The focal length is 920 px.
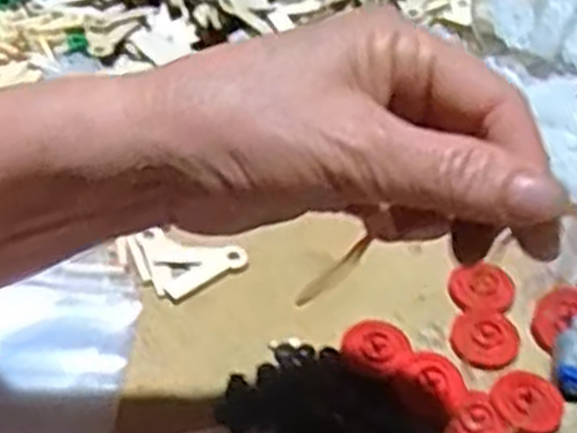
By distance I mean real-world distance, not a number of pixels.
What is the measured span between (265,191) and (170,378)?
0.175m

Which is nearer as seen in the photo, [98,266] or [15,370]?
[15,370]

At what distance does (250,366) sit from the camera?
1.355ft

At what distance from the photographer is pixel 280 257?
1.511 feet

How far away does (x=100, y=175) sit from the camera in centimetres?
26.2

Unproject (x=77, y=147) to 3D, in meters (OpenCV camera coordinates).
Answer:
(-0.058, -0.019, 0.257)

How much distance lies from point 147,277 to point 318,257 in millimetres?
84

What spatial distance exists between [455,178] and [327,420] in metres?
0.168

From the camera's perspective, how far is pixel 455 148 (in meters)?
0.257

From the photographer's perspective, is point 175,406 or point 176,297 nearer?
point 175,406

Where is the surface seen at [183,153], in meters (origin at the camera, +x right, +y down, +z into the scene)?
(-0.029, -0.017, 0.255)

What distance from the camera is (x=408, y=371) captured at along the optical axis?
0.408 m

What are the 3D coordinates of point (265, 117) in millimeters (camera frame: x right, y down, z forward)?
(-6, -27, 253)

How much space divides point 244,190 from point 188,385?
0.171 metres

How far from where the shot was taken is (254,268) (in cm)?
45.6

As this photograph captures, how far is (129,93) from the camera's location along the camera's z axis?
259 millimetres

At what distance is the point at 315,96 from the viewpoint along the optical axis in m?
0.257

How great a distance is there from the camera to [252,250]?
1.515ft

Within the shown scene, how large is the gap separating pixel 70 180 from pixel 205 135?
1.67 inches
